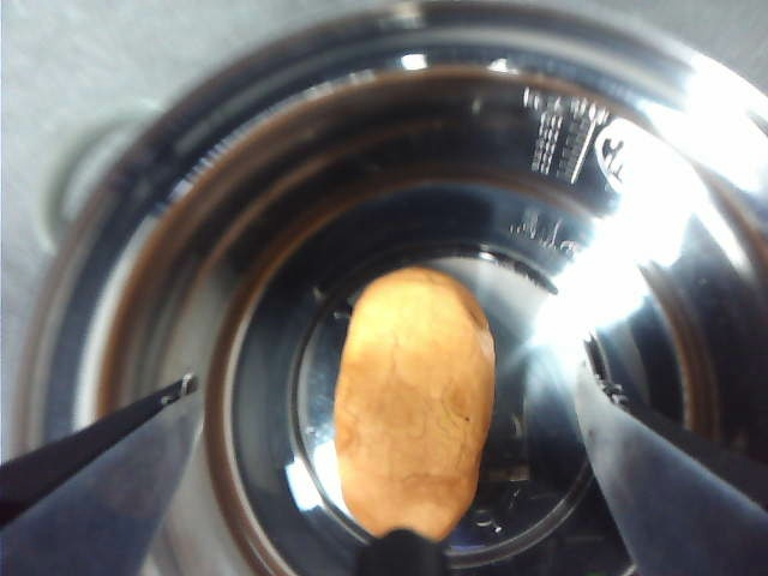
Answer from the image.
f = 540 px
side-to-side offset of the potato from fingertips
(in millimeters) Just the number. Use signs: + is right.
+6
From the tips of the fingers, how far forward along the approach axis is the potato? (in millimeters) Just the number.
26
